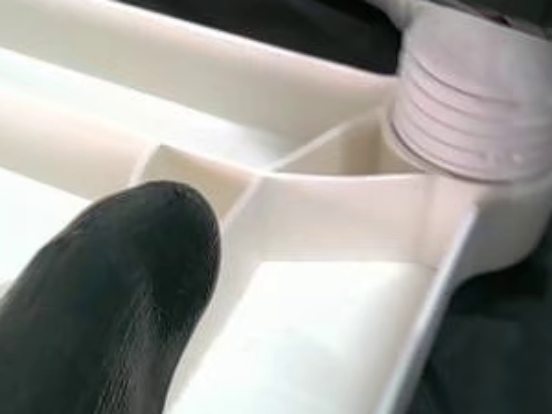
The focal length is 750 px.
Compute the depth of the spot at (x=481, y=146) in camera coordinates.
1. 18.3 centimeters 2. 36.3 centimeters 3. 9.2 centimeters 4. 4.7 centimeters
1
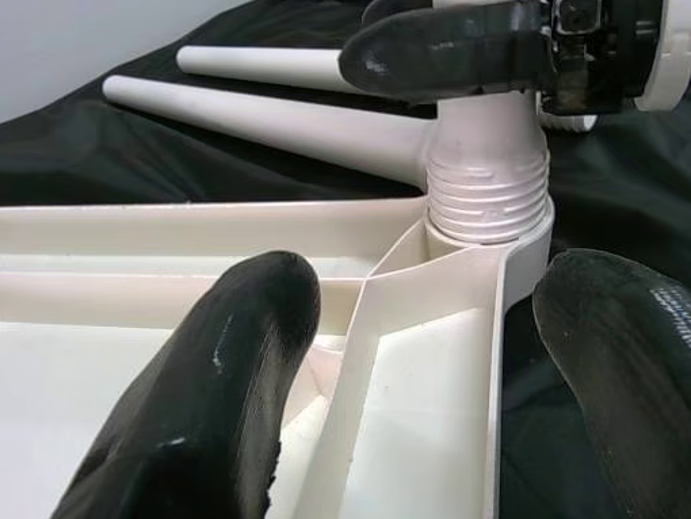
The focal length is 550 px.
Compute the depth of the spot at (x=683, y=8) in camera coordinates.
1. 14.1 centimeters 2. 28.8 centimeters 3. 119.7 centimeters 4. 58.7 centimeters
1
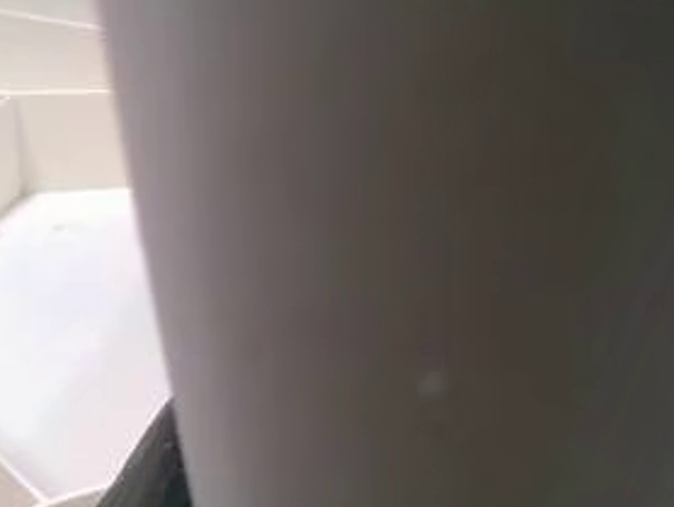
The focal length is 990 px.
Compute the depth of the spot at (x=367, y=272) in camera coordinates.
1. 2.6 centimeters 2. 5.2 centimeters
2
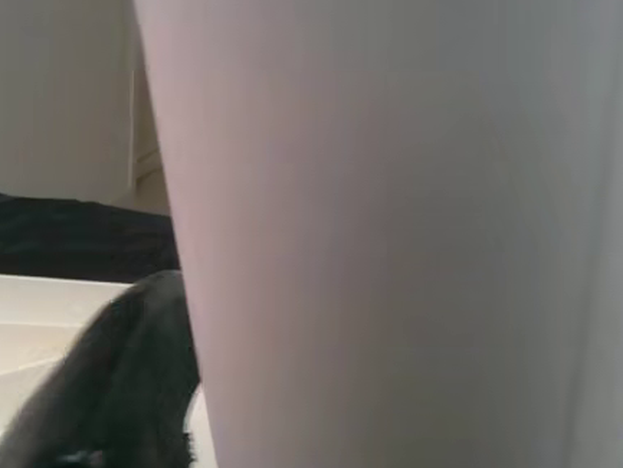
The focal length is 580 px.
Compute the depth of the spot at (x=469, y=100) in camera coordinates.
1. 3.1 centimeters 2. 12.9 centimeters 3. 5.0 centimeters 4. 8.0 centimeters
3
